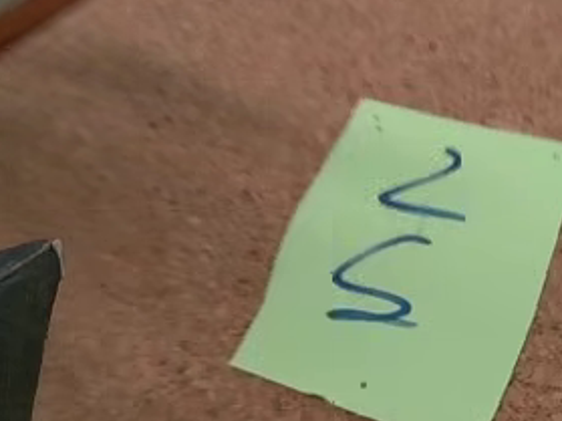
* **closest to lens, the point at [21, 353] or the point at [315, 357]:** the point at [21, 353]
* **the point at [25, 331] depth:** 85 millimeters
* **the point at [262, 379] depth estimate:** 149 millimeters
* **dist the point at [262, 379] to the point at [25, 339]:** 71 millimeters
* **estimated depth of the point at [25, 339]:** 85 millimeters
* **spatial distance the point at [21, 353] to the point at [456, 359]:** 86 millimeters
